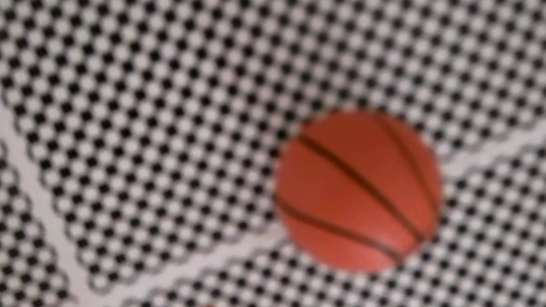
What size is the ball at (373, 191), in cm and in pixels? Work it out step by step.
True span ~ 5.7 cm
Opposite edges: (276, 191), (442, 191)
Span in the image = 442 - 276 = 166 px
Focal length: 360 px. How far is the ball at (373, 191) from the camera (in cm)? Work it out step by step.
Depth = focal length * true span / span in the image = 360 * 5.7 / 166 = 12.4 cm
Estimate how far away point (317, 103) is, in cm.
17.3
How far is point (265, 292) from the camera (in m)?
0.185
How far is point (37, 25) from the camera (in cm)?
16.5
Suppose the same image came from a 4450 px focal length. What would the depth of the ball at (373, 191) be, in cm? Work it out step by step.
Depth = focal length * true span / span in the image = 4450 * 5.7 / 166 = 152.8 cm
